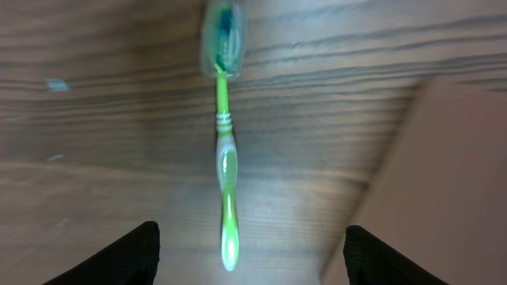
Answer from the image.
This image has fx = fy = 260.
### In the wrist view, how should the gripper be shifted to sit in line with the green toothbrush near <224, 20> (inches)?
1 left / 3 up

### Given the gripper's current pointing direction, how far ahead of the fingertips is the green toothbrush near <224, 20> (inches)? Just the number.
3

